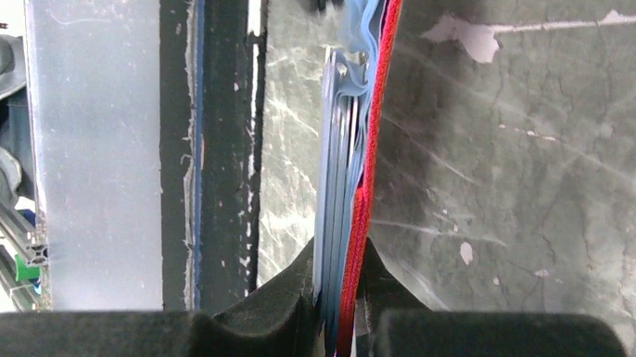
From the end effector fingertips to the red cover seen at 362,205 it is 7.2 cm.
